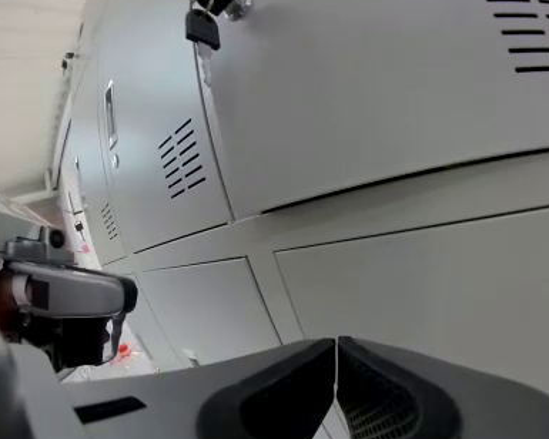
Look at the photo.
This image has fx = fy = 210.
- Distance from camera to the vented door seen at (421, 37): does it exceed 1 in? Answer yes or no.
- Yes.
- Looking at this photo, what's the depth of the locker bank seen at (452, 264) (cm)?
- 9.4 cm.
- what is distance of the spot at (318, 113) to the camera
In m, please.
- 0.107 m.
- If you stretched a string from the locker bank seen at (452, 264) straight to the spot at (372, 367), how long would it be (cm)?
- 7.8 cm.
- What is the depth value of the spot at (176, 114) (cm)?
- 20.2 cm.
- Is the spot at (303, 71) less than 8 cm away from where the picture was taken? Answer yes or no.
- No.
